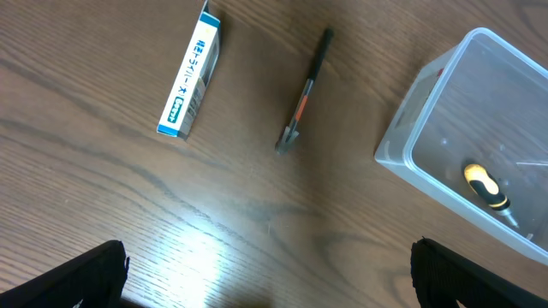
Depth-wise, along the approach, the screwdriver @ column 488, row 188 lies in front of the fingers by 256 mm.
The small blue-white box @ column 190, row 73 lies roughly 243 mm from the fingertips.
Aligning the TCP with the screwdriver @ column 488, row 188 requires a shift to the right.
